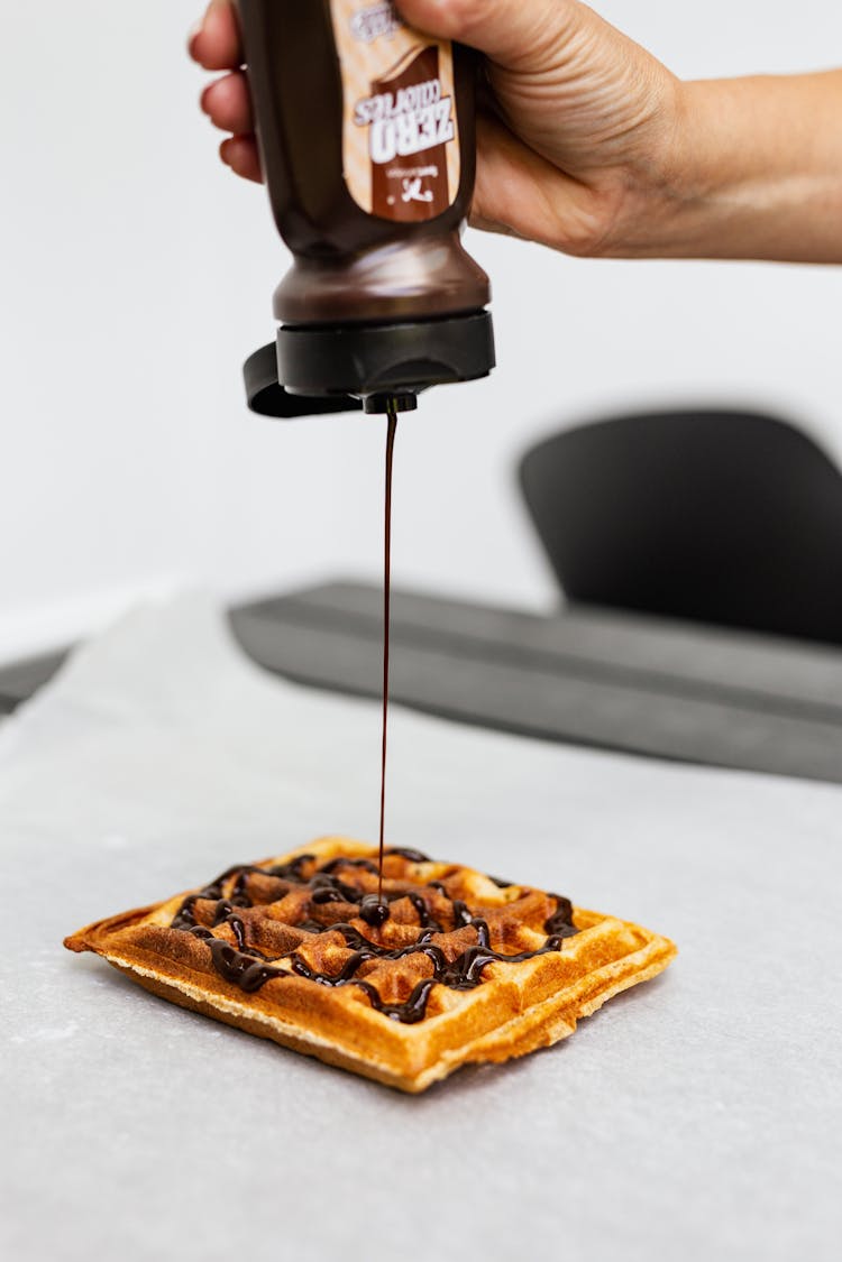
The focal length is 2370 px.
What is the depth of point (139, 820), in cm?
68.2
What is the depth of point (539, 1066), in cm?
52.5
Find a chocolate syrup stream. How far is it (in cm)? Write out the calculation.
Pixel: (385, 635)
Edges: (382, 900), (393, 401)
Apparent span = √((393 - 382)² + (900 - 401)²) = 499 px
Actual span ≈ 11.6 cm
Distance = focal length × actual span / apparent span = 2370 × 11.6 / 499 = 55.1 cm
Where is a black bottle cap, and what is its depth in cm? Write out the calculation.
Pixel: (365, 364)
Edges: (246, 384), (491, 343)
Apparent span = √((491 - 246)² + (384 - 343)²) = 248 px
Actual span ≈ 5.4 cm
Distance = focal length × actual span / apparent span = 2370 × 5.4 / 248 = 51.6 cm
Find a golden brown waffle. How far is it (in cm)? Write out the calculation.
Pixel: (373, 965)
Edges: (64, 945), (660, 969)
Apparent span = √((660 - 64)² + (969 - 945)²) = 596 px
Actual span ≈ 13.8 cm
Distance = focal length × actual span / apparent span = 2370 × 13.8 / 596 = 54.9 cm
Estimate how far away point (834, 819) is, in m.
0.673
